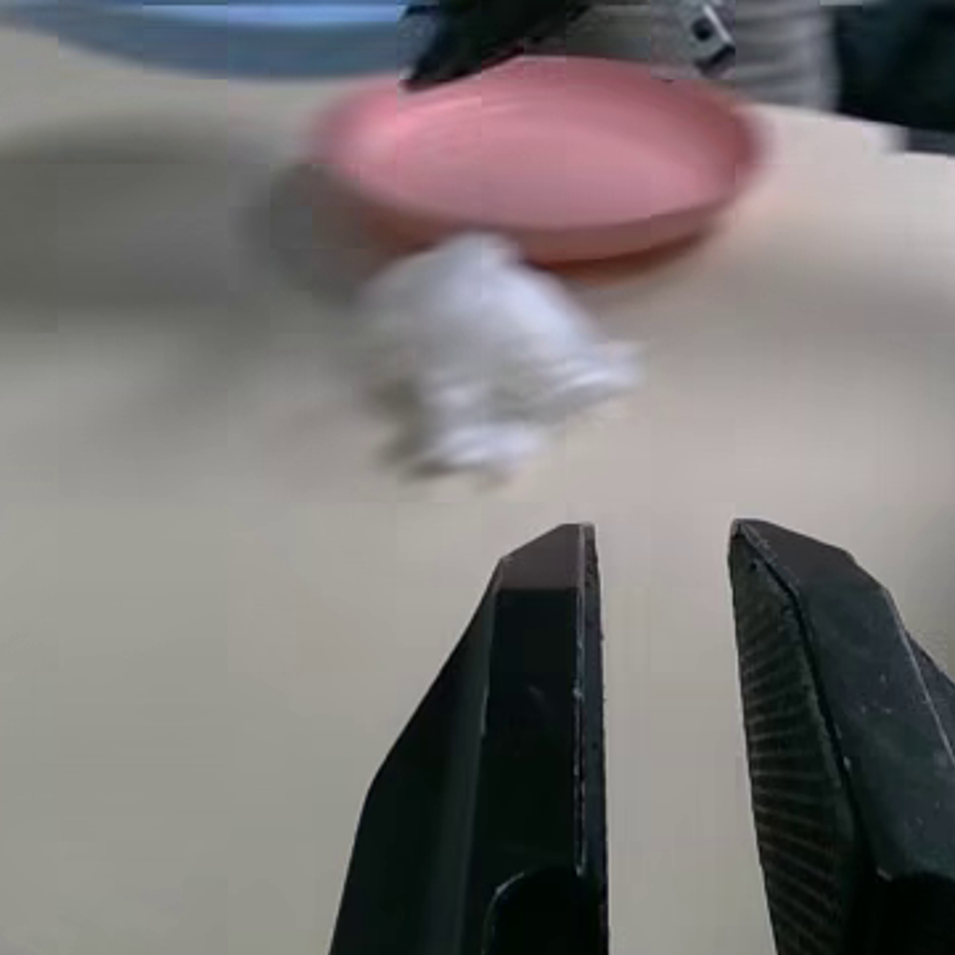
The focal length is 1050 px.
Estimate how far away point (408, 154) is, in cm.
45.6
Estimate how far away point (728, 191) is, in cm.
40.8
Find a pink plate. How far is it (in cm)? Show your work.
Pixel: (580, 157)
Endpoints: (318, 162), (757, 162)
Apparent size = 757 - 318 = 439 px
True size ~ 18.0 cm
Depth = focal length * true size / apparent size = 1050 * 18.0 / 439 = 43.1 cm
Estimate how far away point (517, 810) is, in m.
0.062
